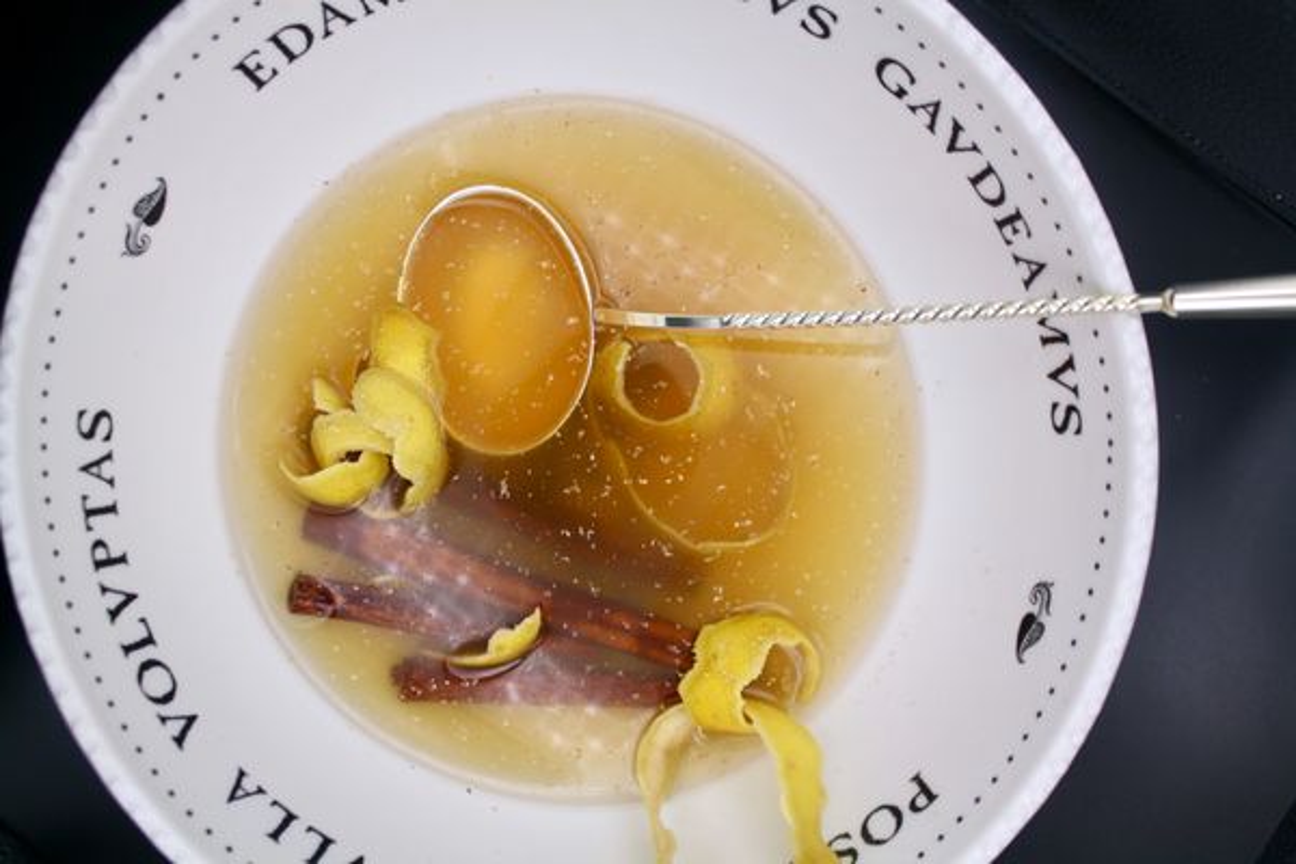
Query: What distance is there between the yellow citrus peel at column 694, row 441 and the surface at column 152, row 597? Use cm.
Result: 11.8
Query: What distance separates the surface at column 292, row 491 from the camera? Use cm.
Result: 44.9
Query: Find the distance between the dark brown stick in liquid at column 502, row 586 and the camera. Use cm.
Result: 45.5
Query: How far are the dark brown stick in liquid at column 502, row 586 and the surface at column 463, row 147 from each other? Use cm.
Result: 9.3
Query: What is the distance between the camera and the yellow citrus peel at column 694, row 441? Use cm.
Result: 46.0
